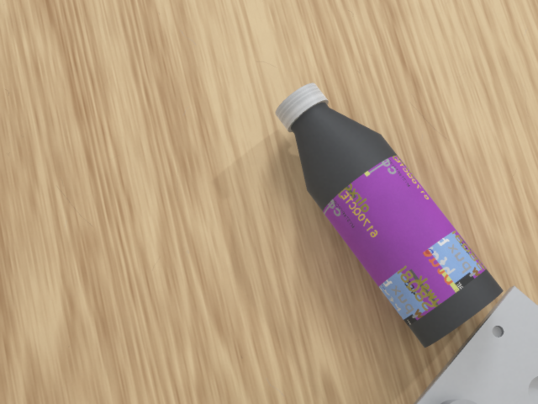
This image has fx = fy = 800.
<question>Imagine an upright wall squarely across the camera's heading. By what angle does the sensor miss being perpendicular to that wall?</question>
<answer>approximately 14 deg</answer>
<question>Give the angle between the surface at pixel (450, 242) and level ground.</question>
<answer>approximately 33 deg</answer>
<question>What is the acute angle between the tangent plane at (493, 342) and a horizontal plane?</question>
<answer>approximately 0 deg</answer>
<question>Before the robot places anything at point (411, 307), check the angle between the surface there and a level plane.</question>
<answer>approximately 59 deg</answer>
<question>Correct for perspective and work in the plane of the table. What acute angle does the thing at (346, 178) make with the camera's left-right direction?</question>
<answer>approximately 54 deg</answer>
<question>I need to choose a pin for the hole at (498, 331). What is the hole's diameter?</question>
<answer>approximately 0.7 cm</answer>
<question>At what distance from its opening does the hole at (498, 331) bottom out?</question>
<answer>approximately 0.4 cm</answer>
